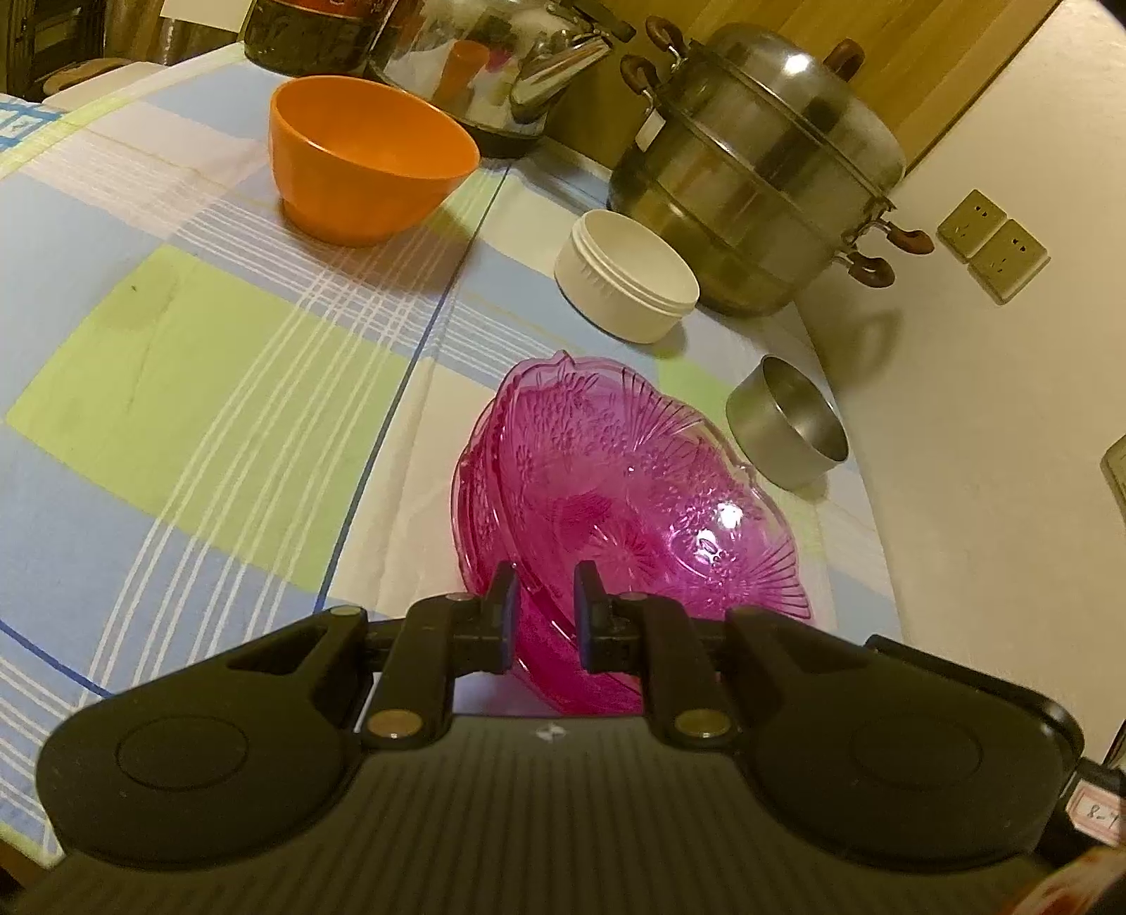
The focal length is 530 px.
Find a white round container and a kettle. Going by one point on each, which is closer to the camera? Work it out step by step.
White round container: at (623, 277), depth ≈ 36.0 cm
Kettle: at (494, 65), depth ≈ 40.5 cm
Depths: 36.0 < 40.5
Closer: white round container
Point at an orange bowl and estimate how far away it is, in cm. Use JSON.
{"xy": [385, 179], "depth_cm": 25.2}
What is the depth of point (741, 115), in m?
0.384
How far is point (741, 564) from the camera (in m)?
0.234
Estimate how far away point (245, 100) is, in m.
0.346
